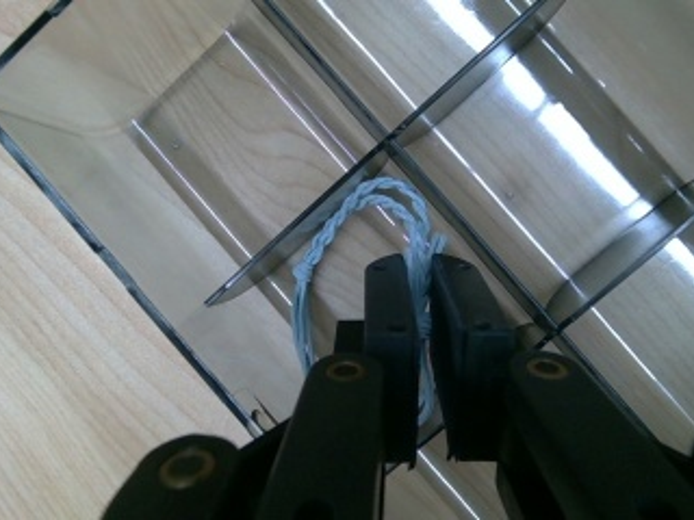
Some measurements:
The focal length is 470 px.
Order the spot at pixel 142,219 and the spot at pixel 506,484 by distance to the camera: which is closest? the spot at pixel 506,484
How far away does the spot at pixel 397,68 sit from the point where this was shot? about 13.2 cm
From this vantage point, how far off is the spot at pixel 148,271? about 11.1 cm
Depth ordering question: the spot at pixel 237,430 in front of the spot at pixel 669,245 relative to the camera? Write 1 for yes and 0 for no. 0
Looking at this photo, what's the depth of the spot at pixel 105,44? about 12.8 cm
